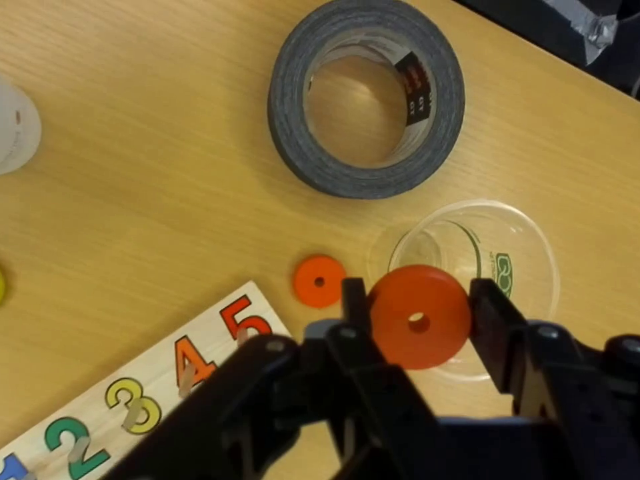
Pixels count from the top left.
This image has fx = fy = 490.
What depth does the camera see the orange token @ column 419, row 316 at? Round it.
The camera is 17 cm from the orange token @ column 419, row 316.

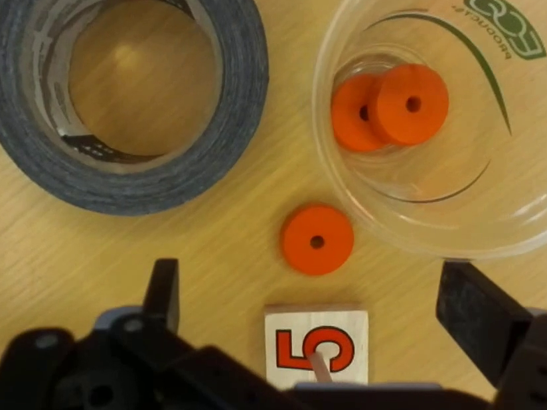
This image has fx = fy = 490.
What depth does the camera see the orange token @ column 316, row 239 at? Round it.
The camera is 26 cm from the orange token @ column 316, row 239.

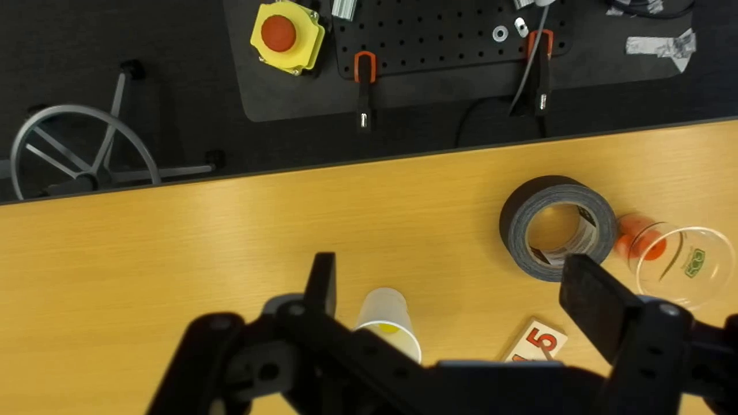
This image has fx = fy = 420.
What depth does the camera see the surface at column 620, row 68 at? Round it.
The camera is 55 cm from the surface at column 620, row 68.

